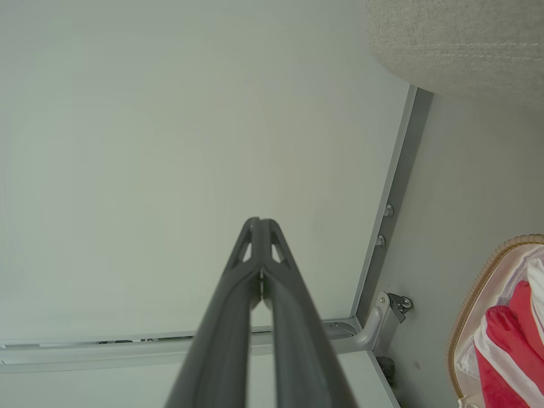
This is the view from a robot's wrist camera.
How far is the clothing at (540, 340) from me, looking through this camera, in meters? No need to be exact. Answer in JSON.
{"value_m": 0.30}
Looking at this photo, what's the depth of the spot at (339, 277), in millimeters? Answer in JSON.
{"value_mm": 879}
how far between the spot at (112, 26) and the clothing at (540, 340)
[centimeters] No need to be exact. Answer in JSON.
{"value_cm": 79}
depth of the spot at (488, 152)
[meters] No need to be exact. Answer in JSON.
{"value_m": 0.53}
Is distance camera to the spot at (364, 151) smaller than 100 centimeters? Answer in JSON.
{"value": true}
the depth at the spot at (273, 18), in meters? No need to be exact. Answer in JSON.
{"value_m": 0.54}
